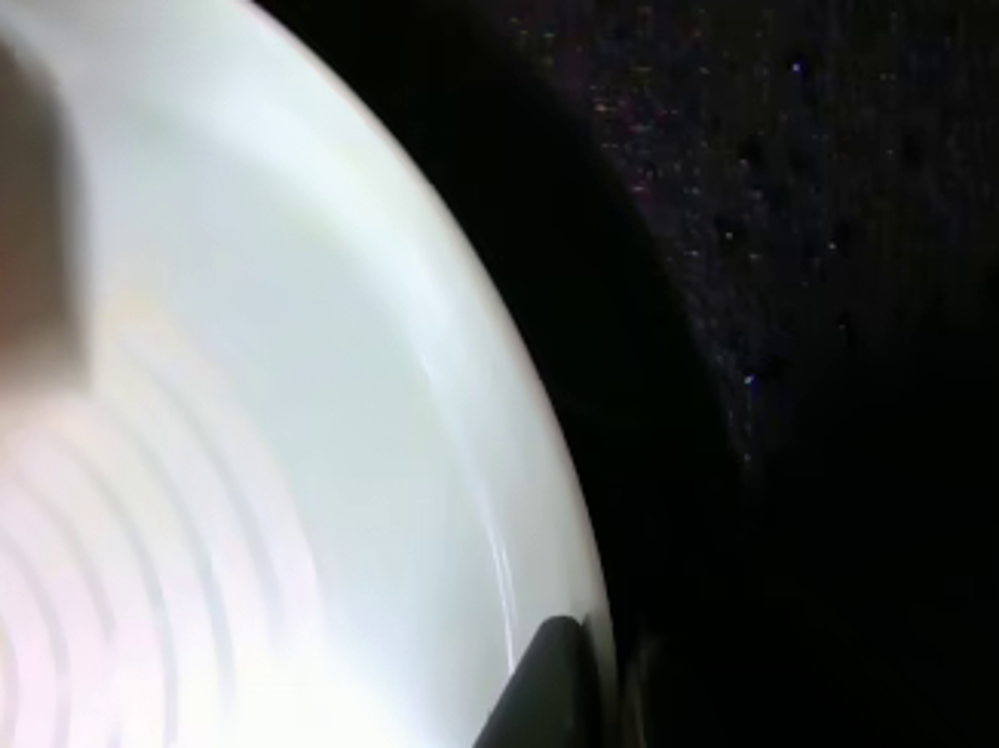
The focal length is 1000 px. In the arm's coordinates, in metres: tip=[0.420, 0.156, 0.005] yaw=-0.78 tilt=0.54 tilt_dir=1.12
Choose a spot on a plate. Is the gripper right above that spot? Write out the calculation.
Plate: pixel (197, 571)
Going straight down, the gripper lands at: (615, 673)
Offset right in the image ~ -0.049 m
Offset up in the image ~ 0.009 m
Image right, in the arm's axes = (cos(yaw), sin(yaw)) = (cos(-0.78), sin(-0.78)) = (0.711, -0.703)
Image up, in the arm's axes = (-sin(yaw), cos(yaw)) = (0.703, 0.711)
Move = offset right * image right + offset up * image up = -0.049 * (0.711, -0.703) + 0.009 * (0.703, 0.711) = (-0.029, 0.041) m
New position = tip + move = (0.420, 0.156) + (-0.029, 0.041) = (0.391, 0.197) m
Distance to move = sqrt((-0.029)**2 + 0.041**2) = 0.050 m
Lined up (within 0.02 m)? 0.050 >= 0.02, so no
